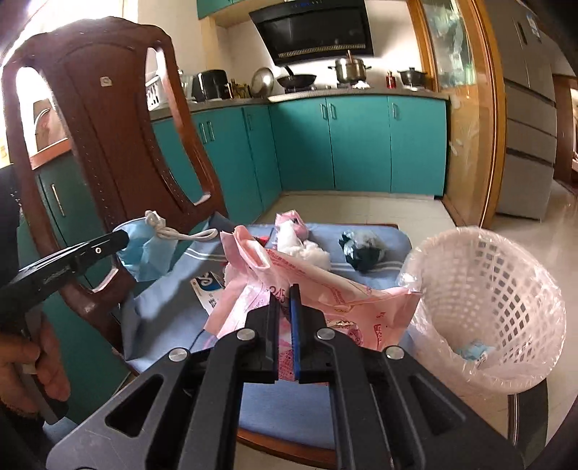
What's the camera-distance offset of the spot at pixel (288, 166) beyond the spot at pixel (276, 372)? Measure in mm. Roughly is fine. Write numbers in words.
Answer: one thousand five hundred forty-four millimetres
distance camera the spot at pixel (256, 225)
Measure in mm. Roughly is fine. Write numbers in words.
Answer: five hundred four millimetres
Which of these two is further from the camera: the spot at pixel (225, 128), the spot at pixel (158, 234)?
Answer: the spot at pixel (225, 128)
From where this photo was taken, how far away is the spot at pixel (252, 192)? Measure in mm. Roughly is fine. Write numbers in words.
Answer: one thousand three hundred twenty millimetres
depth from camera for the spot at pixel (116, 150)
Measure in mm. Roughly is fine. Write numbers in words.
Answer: two hundred sixty-nine millimetres
